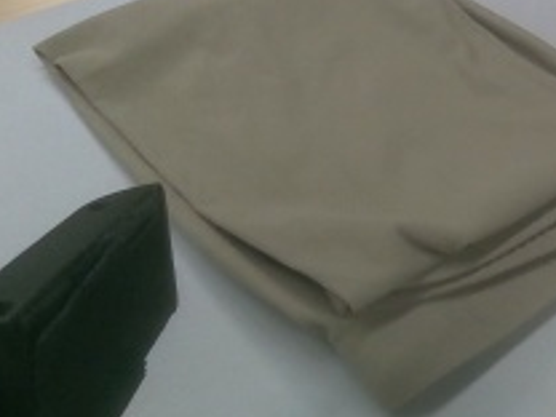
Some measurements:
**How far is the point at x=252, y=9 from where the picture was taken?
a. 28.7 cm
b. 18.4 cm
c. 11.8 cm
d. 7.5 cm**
a

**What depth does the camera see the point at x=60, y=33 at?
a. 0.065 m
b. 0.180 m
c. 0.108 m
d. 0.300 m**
d

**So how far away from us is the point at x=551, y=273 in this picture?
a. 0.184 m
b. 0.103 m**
a

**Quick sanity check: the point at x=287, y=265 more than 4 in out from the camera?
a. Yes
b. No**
a

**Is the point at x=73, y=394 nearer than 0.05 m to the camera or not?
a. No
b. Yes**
a

